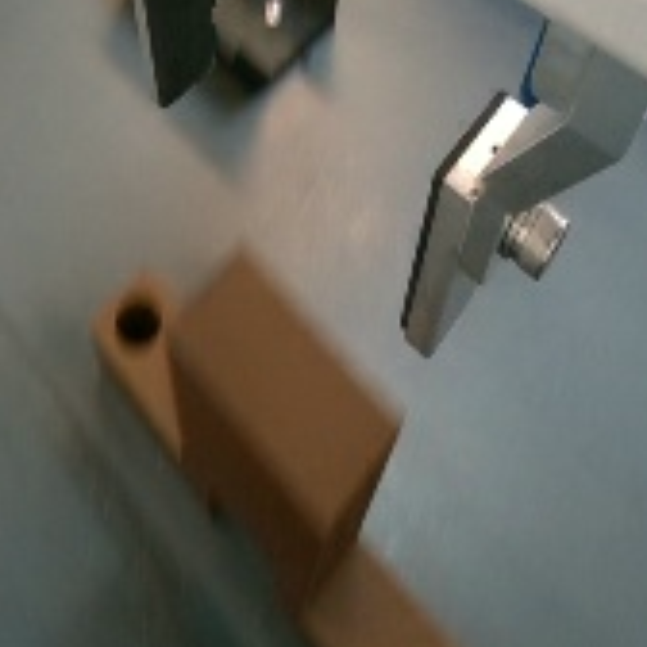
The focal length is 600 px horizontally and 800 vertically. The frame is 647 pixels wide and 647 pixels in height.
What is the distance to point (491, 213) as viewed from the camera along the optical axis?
11.3cm

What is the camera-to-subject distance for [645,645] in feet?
0.798

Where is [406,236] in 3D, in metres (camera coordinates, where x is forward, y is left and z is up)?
(0.308, -0.041, 0.033)

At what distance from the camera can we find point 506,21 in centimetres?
38.1

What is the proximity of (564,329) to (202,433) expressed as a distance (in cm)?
19.0

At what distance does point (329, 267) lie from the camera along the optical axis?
0.296 m

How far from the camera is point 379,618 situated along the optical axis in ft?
0.676

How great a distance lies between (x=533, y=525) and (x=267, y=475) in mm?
145

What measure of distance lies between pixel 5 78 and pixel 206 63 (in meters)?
0.219

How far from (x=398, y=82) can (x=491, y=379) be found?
14.5 centimetres

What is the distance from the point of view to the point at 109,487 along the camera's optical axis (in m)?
0.231

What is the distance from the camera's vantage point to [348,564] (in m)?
0.211

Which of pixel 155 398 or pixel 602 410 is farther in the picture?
pixel 602 410

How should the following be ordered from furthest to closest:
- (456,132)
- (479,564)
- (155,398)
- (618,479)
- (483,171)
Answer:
(456,132) → (618,479) → (479,564) → (155,398) → (483,171)

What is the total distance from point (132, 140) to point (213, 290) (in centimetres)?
17.9

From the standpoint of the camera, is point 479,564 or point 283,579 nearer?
point 283,579

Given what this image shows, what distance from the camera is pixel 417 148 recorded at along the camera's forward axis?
333mm

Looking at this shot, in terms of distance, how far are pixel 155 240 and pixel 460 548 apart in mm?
175

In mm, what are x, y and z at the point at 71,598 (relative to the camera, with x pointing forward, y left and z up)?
(185, 80, -66)

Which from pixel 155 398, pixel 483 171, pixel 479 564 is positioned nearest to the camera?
pixel 483 171

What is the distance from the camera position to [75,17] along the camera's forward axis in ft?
1.144

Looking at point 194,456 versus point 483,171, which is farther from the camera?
point 194,456

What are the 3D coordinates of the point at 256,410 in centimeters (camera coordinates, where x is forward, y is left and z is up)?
(15.3, 1.7, -1.7)
